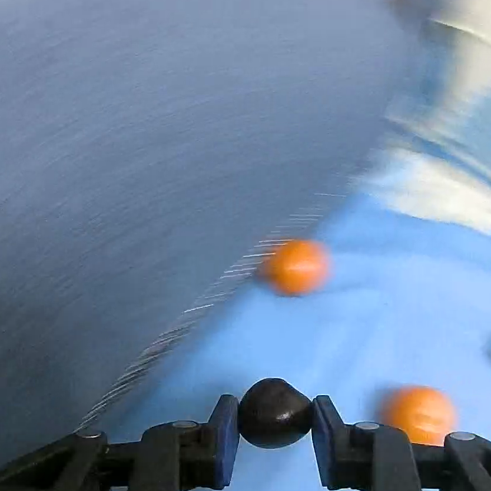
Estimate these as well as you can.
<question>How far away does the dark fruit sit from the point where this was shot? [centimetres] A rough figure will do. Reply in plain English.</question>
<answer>Approximately 14 cm.</answer>
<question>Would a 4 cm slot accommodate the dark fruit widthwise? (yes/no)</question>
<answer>yes</answer>
